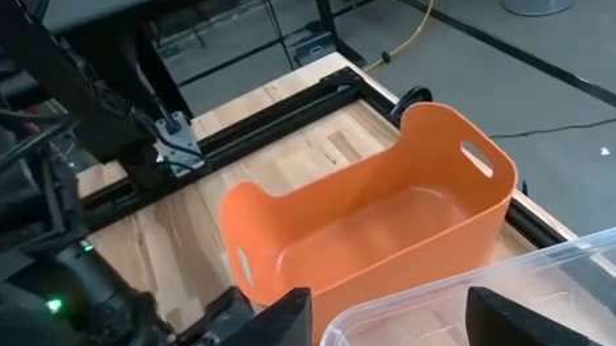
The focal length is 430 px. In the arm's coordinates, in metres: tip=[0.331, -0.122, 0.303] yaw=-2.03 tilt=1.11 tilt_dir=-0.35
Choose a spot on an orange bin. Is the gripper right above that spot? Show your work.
Orange bin: at (386, 226)
Spot straight below the gripper: below the image
Gap right in the image ≈ -0.035 m
Gap up in the image ≈ 0.308 m
Image right, in the arm's axes = (cos(yaw), sin(yaw)) = (cos(-2.03), sin(-2.03)) = (-0.443, -0.896)
Image up, in the arm's axes = (-sin(yaw), cos(yaw)) = (0.896, -0.443)
Move = gap right × image right + gap up × image up = -0.035 × (-0.443, -0.896) + 0.308 × (0.896, -0.443) = (0.291, -0.105) m
New position = tip + move = (0.331, -0.122) + (0.291, -0.105) = (0.622, -0.227) m
Distance to move = √(0.291² + (-0.105)²) = 0.309 m
Lined up (within 0.02 m)? 0.309 ≥ 0.02, so no
